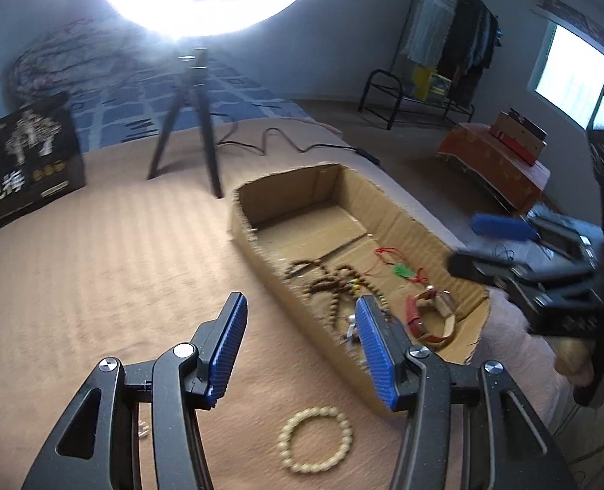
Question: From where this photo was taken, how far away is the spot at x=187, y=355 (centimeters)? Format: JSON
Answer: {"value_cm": 7.4}

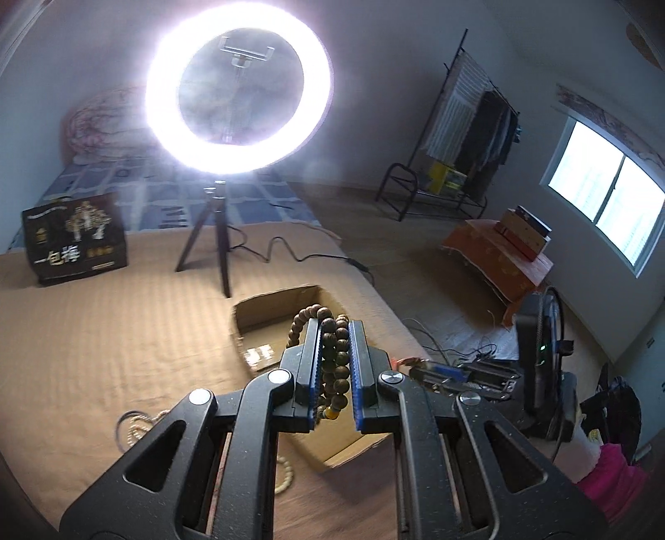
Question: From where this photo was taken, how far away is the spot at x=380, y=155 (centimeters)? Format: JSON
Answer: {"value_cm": 203.8}

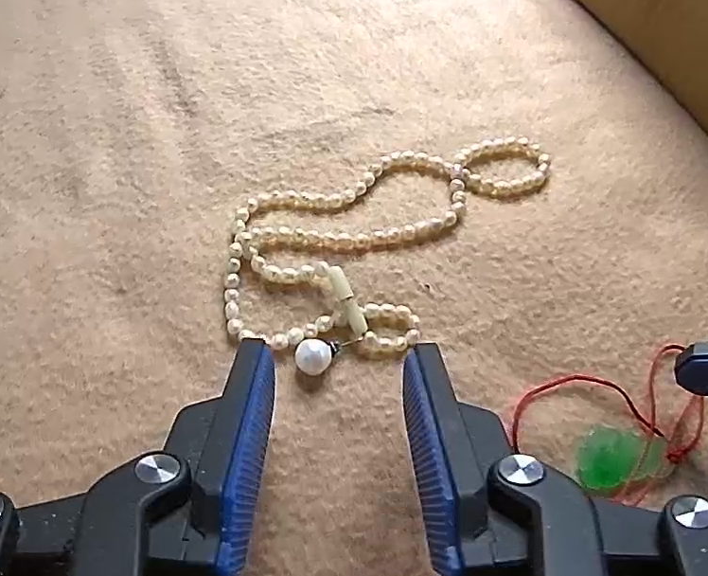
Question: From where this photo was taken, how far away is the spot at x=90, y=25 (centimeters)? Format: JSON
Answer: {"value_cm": 19.0}

